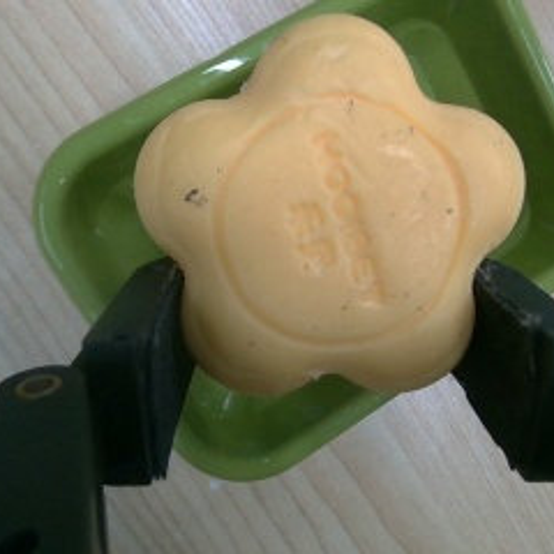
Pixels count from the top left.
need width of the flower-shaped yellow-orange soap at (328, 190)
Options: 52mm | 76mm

52mm

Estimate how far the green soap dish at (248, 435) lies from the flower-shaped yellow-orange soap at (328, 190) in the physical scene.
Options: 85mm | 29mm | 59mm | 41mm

85mm

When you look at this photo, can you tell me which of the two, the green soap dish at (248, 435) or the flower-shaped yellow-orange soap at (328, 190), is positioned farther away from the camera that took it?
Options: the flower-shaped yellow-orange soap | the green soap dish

the green soap dish

